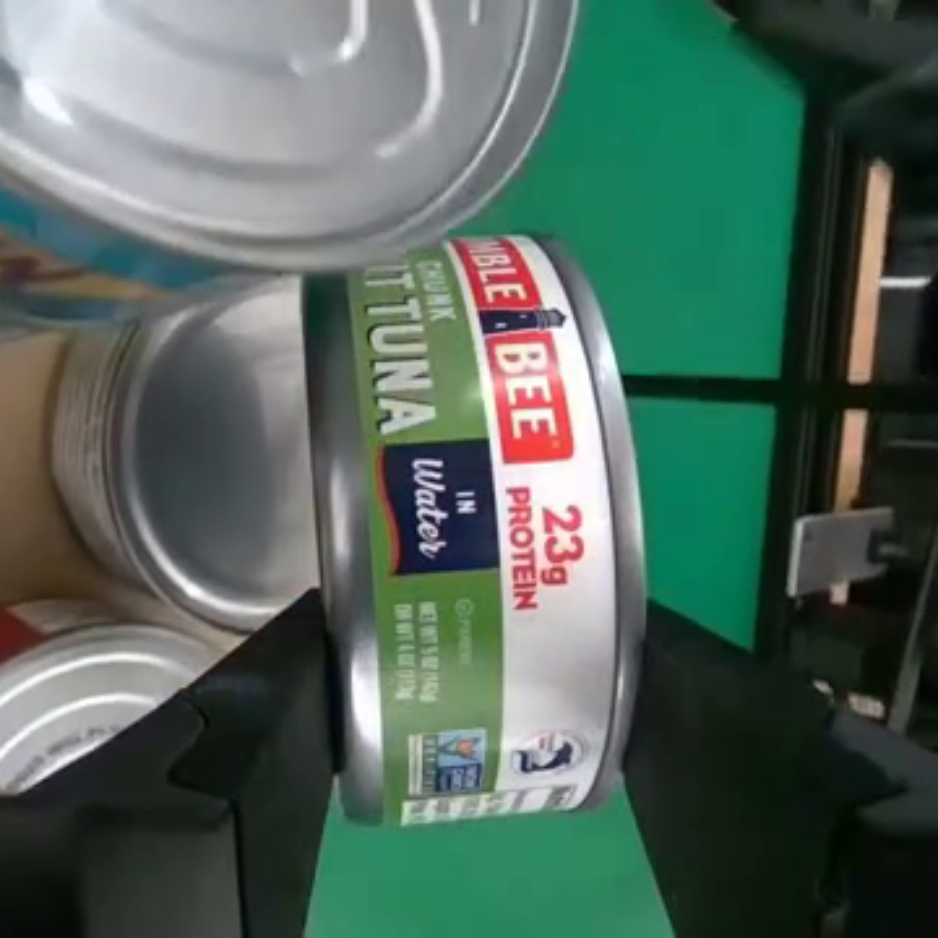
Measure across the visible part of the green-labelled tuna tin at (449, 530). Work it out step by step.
Physical size ≈ 3.4 cm
Endpoints: (322, 542), (638, 513)
Size in the image = sqrt((638 - 322)^2 + (542 - 513)^2) = 317 px
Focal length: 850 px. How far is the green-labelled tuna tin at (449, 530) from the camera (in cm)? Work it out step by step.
Depth = focal length * physical size / size in the image = 850 * 3.4 / 317 = 9.1 cm
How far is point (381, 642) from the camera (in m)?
0.088
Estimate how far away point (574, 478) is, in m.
0.089
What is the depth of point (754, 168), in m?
0.465
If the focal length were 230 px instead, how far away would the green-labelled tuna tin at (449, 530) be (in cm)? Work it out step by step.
Depth = focal length * physical size / size in the image = 230 * 3.4 / 317 = 2.5 cm
